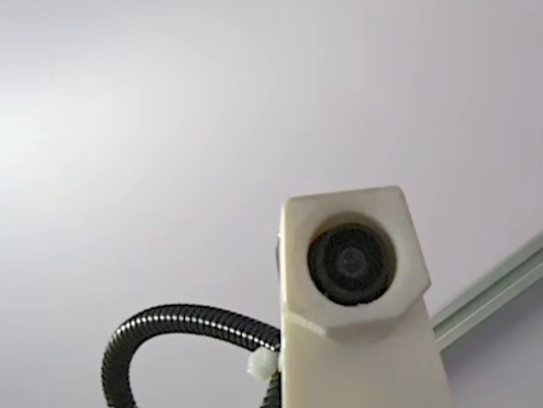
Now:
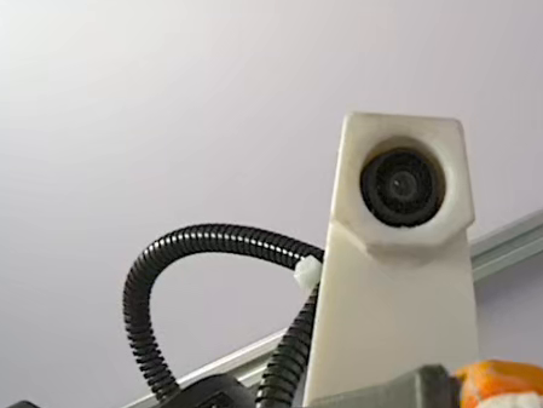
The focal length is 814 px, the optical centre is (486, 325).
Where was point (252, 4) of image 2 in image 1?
[243, 84]
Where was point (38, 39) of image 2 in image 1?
[54, 162]
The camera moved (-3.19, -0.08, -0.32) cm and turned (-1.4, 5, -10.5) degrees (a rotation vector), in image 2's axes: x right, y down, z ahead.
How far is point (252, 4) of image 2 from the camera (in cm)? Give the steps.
Same point in image 1: (243, 84)
Lens distortion: small, but non-square pixels can throw off triangulation
Depth by eye ~ 66.0 cm
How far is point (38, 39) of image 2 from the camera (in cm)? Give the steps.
Same point in image 1: (54, 162)
Lens distortion: small, but non-square pixels can throw off triangulation
Depth by eye ~ 66.5 cm
